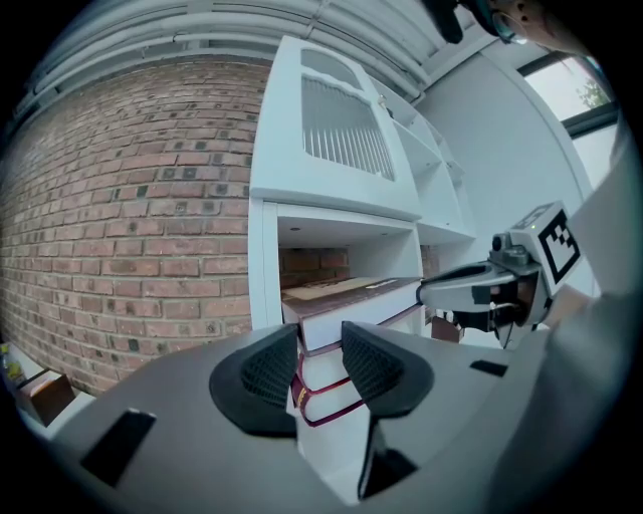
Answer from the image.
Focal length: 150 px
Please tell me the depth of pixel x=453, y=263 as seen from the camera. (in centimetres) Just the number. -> 70.5
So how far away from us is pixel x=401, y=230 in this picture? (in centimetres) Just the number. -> 26.8
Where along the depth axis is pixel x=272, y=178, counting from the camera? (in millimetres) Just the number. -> 145
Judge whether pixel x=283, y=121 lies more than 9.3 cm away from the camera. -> Yes
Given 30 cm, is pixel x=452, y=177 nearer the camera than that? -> No
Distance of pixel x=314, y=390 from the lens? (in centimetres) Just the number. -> 11.3
